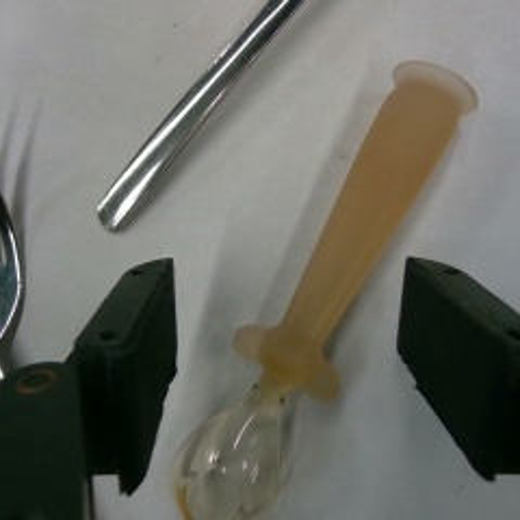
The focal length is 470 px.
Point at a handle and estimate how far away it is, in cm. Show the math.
Pixel: (432, 98)
Edge pixels: (278, 380), (430, 66)
Size in the image = sqrt((430 - 278)**2 + (380 - 66)**2) = 349 px
Actual size ~ 8.8 cm
Distance from the camera = focal length * actual size / size in the image = 470 * 8.8 / 349 = 11.9 cm
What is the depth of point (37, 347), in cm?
13.0
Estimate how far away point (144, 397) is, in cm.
7.2
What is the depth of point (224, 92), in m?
0.125
